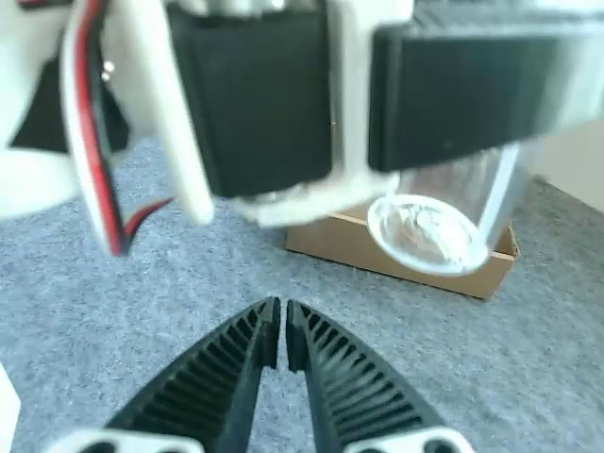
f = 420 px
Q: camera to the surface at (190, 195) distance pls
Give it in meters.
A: 0.077
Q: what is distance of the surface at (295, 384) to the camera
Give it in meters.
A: 0.229
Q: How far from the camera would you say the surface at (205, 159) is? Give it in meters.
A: 0.073
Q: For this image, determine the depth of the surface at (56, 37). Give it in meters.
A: 0.067
